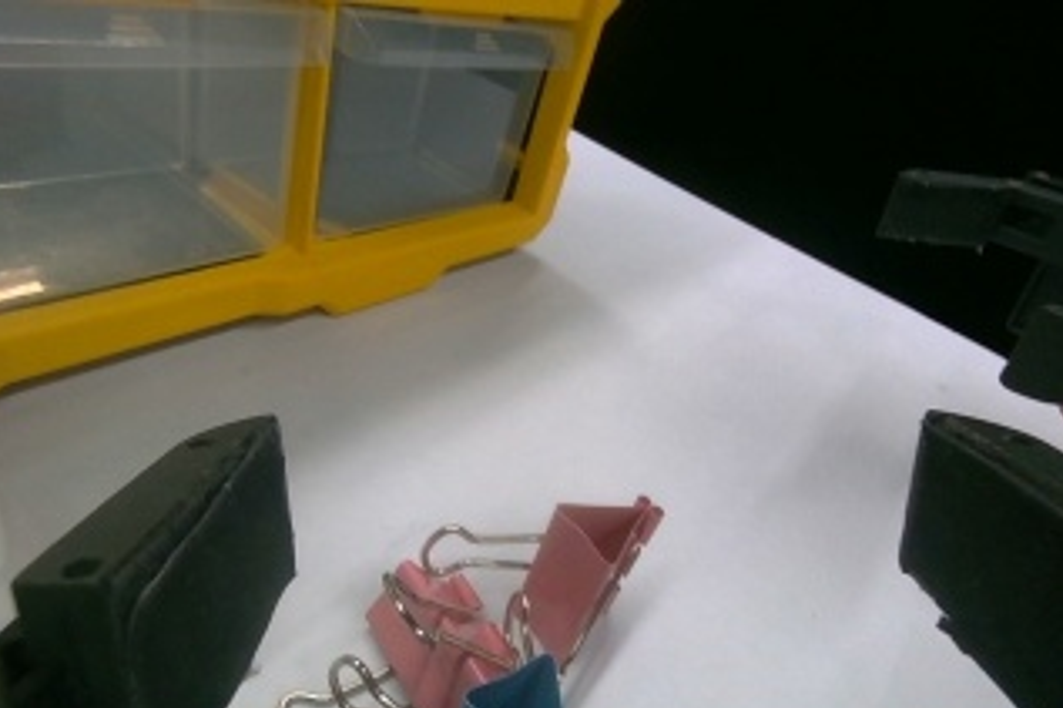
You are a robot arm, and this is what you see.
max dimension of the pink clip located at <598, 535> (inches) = 1.5
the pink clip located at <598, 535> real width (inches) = 0.8
